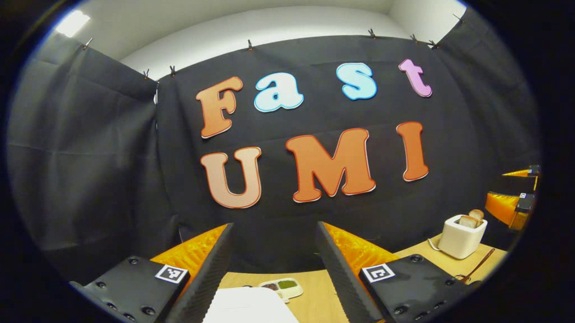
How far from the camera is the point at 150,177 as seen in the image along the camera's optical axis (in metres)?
0.75

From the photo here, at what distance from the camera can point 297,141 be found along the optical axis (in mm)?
750

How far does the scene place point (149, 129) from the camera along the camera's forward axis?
817mm

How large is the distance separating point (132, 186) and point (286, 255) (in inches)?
32.99

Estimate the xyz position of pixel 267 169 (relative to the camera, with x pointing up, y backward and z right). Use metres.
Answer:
(-0.041, -0.773, -0.088)

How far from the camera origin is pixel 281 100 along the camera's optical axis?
0.79 metres

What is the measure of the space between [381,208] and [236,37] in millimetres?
1477

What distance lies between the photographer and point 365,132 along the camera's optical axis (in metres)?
0.72

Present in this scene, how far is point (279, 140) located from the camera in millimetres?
767

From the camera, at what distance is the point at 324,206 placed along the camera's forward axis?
0.73 meters

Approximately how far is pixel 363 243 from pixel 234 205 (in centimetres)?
78.7

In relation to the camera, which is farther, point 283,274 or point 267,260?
point 267,260

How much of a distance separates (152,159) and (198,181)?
321 millimetres

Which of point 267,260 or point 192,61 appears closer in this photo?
point 267,260

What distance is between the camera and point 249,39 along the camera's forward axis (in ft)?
3.03

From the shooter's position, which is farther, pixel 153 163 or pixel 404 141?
pixel 153 163

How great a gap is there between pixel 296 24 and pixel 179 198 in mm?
1537

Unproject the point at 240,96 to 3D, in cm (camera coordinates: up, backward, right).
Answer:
(37.0, -82.5, -23.2)

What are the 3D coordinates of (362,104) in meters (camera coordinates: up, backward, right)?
(0.294, -0.737, 0.350)

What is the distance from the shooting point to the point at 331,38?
0.80 metres

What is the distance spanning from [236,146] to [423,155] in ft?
3.03

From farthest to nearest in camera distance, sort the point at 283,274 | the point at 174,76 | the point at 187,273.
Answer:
the point at 174,76 → the point at 283,274 → the point at 187,273

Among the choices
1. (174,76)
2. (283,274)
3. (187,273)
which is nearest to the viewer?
(187,273)
